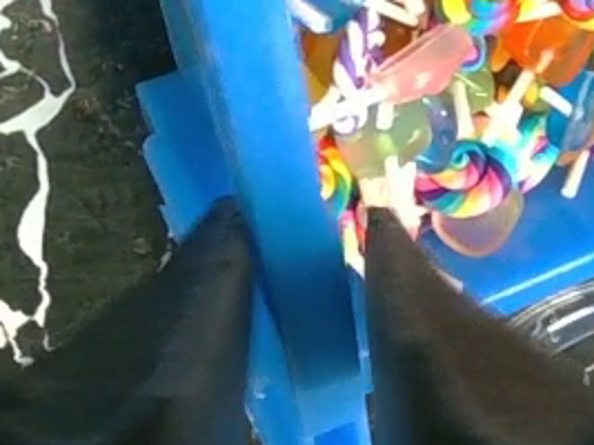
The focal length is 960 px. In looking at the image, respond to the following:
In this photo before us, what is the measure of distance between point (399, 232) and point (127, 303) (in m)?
0.040

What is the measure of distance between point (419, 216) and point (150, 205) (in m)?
0.071

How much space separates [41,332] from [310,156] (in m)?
0.174

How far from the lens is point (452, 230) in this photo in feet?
0.792

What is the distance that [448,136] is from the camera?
21.7cm

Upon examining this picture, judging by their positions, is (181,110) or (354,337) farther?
(181,110)

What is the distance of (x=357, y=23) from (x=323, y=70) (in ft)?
0.037

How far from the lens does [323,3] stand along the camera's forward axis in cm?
17.9

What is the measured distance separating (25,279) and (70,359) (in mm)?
173

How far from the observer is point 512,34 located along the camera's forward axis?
0.676 feet

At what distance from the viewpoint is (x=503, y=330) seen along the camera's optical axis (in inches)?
3.73

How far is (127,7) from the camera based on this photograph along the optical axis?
0.217 metres

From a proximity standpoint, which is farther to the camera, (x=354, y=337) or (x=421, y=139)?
(x=421, y=139)

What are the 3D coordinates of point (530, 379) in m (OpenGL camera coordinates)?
(0.020, -0.013, -0.082)

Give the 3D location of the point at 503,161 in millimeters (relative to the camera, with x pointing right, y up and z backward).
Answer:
(50, 15, -229)

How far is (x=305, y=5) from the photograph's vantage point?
0.177 m

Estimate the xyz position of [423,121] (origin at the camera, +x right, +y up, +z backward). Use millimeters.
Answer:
(27, 22, -204)

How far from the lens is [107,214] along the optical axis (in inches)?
9.88

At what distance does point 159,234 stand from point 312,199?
0.492 ft

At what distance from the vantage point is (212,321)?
0.101m
